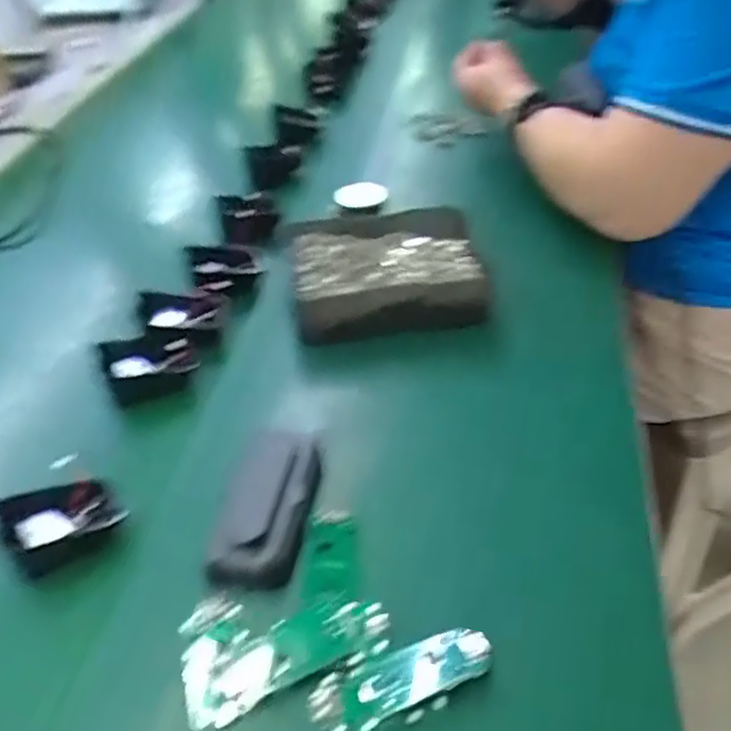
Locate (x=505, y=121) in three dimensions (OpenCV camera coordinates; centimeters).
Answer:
(15.1, -26.3, 74.9)

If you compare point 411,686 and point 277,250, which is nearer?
point 411,686

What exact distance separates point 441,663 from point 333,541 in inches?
3.74

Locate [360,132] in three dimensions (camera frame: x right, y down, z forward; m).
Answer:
(-0.006, -0.280, 0.836)

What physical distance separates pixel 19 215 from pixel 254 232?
0.911 feet

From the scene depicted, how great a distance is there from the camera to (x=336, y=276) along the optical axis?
58.4 centimetres

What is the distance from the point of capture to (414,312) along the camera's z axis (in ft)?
1.774

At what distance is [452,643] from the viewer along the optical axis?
356 mm

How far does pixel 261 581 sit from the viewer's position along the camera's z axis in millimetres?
392

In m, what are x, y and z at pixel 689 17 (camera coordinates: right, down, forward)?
(0.256, -0.275, 0.550)

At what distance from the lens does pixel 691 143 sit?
56.4 cm

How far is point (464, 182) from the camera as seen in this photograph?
0.768m

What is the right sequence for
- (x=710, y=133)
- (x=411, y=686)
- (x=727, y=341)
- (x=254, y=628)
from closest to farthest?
1. (x=411, y=686)
2. (x=254, y=628)
3. (x=710, y=133)
4. (x=727, y=341)

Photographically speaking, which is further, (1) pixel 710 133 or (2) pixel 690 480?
(2) pixel 690 480

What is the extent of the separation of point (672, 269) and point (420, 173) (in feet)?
1.018

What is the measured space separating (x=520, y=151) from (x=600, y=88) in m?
0.133

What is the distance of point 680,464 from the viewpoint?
79.7 centimetres

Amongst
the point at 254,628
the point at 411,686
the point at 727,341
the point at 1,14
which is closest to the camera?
the point at 411,686

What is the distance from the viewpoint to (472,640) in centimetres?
35.6

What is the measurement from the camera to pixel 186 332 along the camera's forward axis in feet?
1.778

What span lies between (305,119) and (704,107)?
0.468 meters

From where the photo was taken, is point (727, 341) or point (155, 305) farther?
point (727, 341)

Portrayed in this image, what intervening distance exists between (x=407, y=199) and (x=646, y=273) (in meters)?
0.316
